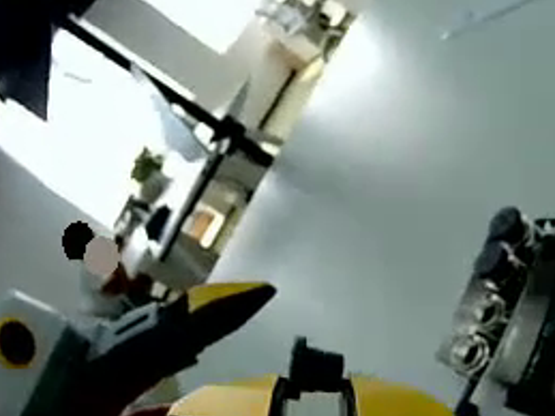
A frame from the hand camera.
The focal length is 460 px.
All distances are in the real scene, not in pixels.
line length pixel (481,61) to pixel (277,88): 181.0 in
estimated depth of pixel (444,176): 15.6 in
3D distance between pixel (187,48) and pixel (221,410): 193.1 in
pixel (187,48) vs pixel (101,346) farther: Pixel (187,48)
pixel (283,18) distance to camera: 170.4 in
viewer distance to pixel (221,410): 3.6 in
